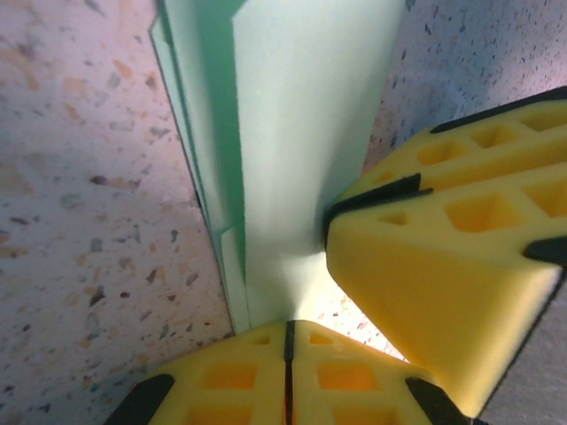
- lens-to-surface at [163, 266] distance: 0.062 metres
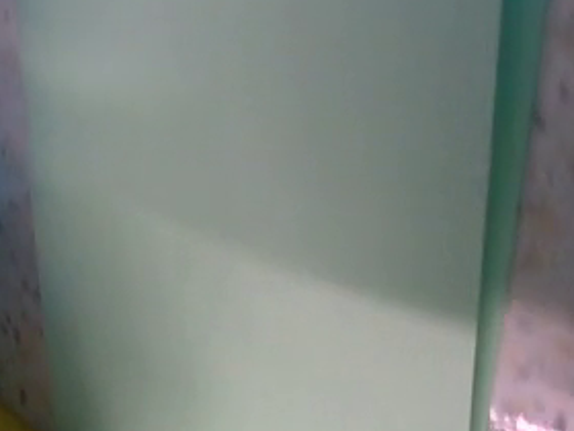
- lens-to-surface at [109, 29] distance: 0.145 metres
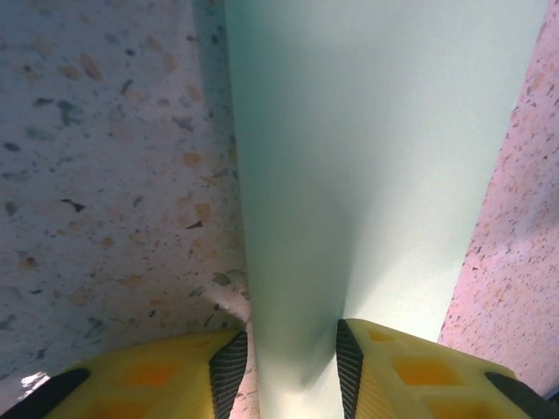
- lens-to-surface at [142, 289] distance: 0.070 metres
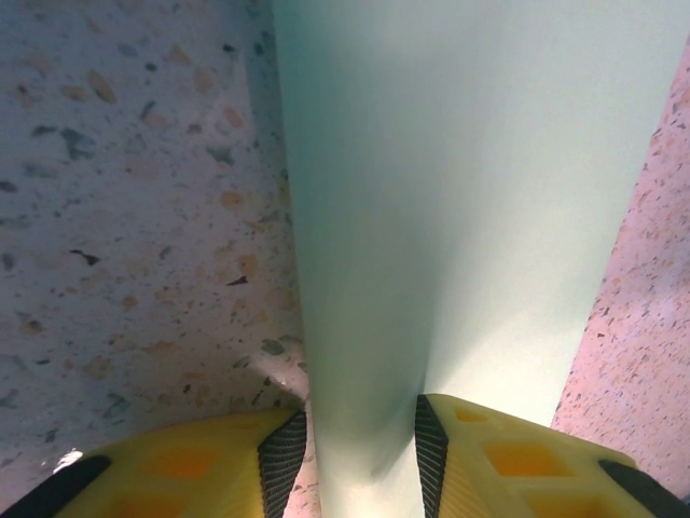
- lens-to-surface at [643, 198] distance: 0.106 metres
